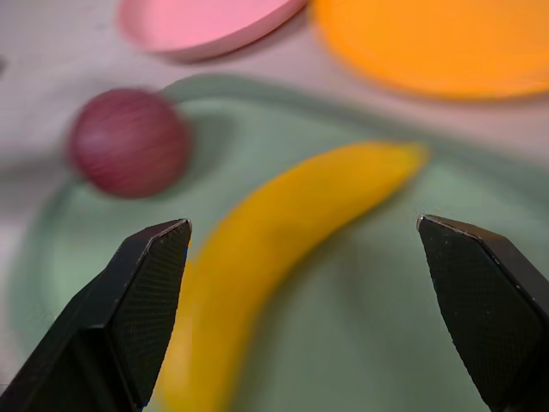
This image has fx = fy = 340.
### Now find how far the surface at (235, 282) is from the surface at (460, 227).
0.085 metres.

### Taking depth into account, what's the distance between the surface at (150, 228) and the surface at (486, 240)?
0.077 metres.

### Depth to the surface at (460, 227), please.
0.082 metres.

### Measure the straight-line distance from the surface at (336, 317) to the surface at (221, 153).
0.117 metres.

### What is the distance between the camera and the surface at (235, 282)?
0.137 metres.

